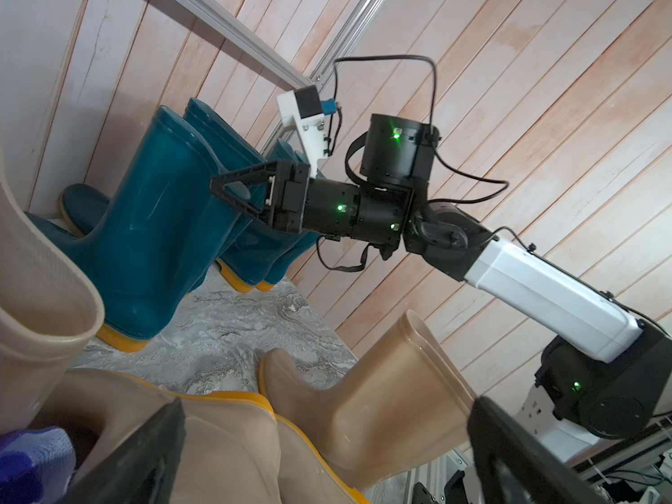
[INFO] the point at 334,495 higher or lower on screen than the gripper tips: lower
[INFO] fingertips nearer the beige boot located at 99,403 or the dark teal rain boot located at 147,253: beige boot
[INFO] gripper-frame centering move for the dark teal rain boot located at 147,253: 0.203 m left / 0.079 m down
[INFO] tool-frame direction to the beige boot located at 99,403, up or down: down
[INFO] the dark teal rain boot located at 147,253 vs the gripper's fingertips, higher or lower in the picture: higher
